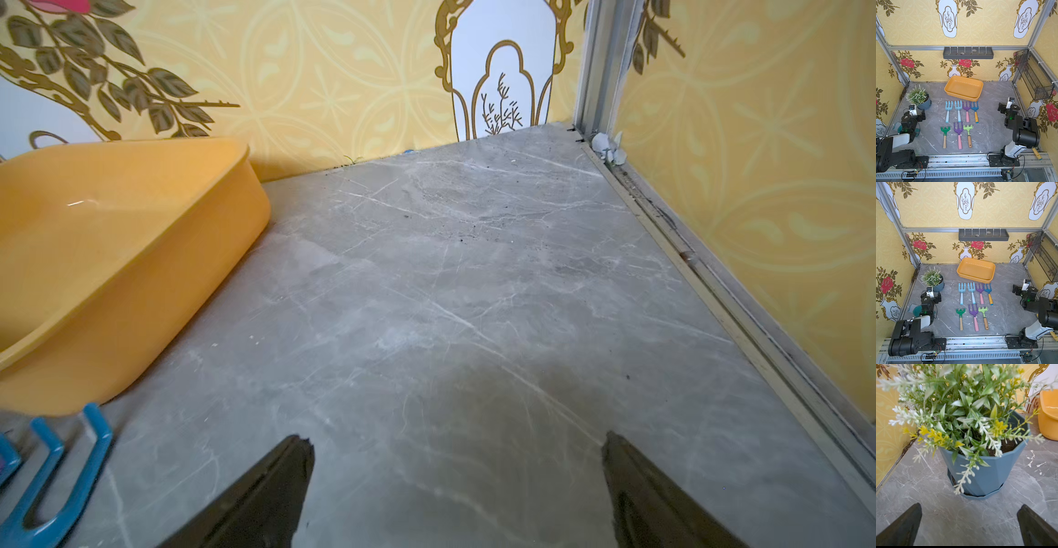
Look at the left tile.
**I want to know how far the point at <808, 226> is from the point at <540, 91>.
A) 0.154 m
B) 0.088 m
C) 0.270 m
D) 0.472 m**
C)

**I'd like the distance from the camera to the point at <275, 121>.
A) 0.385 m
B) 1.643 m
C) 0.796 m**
A)

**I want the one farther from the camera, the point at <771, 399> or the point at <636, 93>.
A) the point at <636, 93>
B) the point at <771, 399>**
A)

